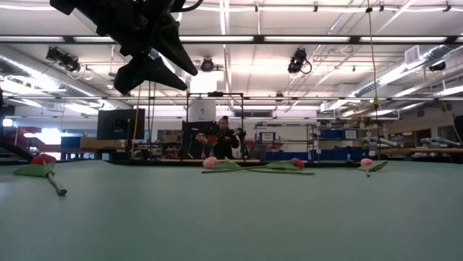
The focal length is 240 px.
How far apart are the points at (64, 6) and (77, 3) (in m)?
0.031
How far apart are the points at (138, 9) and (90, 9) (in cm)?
6.5
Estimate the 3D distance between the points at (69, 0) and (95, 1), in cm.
4.4
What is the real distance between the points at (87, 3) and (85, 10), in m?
0.011
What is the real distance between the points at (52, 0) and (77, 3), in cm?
3.3
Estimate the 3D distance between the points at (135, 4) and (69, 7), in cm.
9.5
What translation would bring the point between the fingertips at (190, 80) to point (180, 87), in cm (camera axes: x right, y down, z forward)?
-1.7, 1.0, 0.4
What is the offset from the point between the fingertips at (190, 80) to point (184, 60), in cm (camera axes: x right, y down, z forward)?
-0.4, -2.4, -2.5
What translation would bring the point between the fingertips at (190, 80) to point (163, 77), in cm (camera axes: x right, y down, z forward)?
-4.2, -0.4, -0.4
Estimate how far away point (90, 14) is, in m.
0.327
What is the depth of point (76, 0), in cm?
32.3
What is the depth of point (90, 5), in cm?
32.0
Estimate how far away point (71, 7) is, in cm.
35.0
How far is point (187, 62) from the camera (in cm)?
34.8
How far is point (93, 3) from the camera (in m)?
0.319
